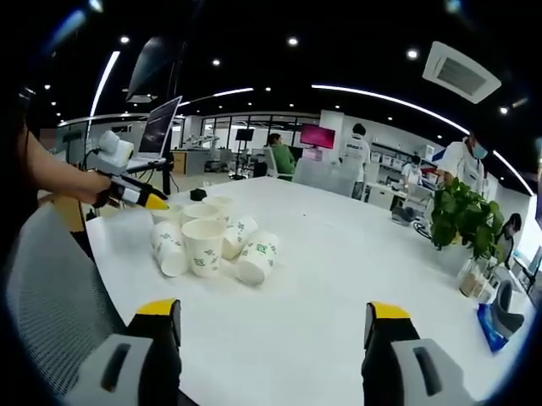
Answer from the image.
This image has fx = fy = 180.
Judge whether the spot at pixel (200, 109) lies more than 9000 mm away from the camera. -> nope
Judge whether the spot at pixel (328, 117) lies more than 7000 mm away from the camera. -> nope
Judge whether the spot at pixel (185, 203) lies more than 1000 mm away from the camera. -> nope
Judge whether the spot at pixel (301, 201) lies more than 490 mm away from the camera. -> yep
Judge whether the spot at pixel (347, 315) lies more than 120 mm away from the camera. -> yep
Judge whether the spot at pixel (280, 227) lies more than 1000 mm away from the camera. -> nope
